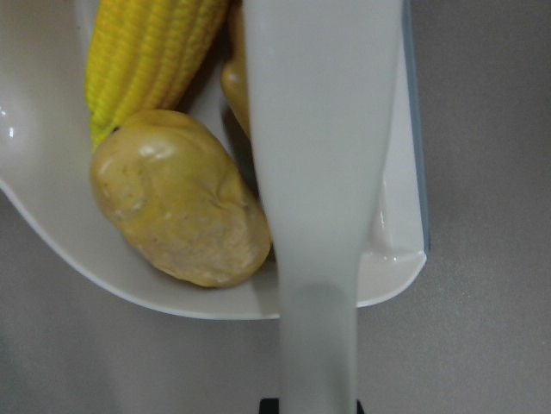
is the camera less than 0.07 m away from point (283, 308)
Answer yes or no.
No
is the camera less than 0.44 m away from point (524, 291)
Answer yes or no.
Yes
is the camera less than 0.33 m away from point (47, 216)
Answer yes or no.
Yes
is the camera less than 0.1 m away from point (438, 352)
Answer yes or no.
No
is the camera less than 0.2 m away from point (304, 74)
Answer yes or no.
Yes
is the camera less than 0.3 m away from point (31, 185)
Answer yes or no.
Yes
